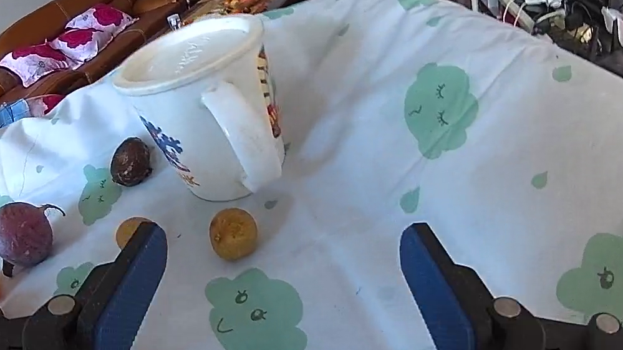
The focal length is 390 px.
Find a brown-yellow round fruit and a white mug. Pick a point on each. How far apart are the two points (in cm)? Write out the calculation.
Brown-yellow round fruit: pixel (233, 232), depth ≈ 19.3 cm
White mug: pixel (199, 86), depth ≈ 19.6 cm
Offset in the image plane ≈ 7.8 cm
Depth offset = 19.6 − 19.3 = 0.3 cm
Total distance = √(offset in the image plane² + depth offset²) = √(7.8² + 0.3²) = 7.8 cm
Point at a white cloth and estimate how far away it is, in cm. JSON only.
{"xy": [420, 108], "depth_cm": 21.7}
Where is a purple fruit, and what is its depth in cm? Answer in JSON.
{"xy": [22, 235], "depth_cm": 21.4}
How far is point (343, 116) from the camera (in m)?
0.260
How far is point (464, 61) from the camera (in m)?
0.212
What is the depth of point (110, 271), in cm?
8.3
